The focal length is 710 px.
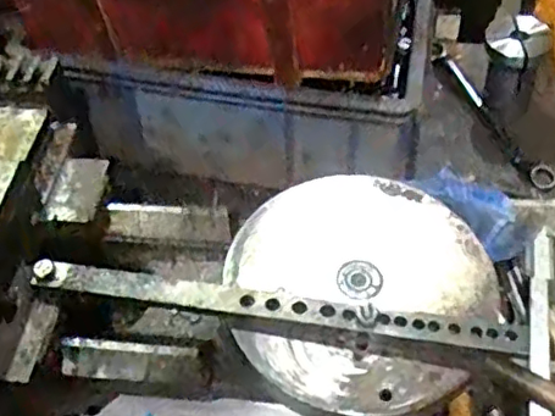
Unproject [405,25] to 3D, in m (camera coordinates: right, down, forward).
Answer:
(0.134, -0.191, 0.728)

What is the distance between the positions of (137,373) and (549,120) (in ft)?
1.683

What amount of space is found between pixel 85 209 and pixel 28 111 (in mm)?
113

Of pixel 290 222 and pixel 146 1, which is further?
pixel 146 1

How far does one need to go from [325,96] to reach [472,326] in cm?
26.7

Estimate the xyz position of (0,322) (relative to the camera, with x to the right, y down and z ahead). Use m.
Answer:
(-0.188, 0.077, 0.492)

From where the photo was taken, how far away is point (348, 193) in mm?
552

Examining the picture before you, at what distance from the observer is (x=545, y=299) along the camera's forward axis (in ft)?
1.999

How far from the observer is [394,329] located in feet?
1.545

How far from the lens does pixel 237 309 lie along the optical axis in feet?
1.603

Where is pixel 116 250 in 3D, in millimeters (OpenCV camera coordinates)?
(-129, 34, 577)

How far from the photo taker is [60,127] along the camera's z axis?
0.608 metres

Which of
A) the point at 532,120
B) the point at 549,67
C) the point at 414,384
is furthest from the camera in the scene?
the point at 549,67

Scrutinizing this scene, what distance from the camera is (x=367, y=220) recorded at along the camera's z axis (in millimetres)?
541

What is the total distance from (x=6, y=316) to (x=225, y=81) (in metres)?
0.296

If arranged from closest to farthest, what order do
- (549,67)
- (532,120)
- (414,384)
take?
1. (414,384)
2. (532,120)
3. (549,67)

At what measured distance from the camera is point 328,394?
0.458m

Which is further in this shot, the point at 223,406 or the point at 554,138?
the point at 554,138

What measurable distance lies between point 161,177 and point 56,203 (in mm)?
208

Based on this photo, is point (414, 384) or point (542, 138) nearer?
point (414, 384)

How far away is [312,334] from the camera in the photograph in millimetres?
482

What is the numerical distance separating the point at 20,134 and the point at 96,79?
0.127 m

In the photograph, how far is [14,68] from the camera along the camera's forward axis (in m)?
0.618
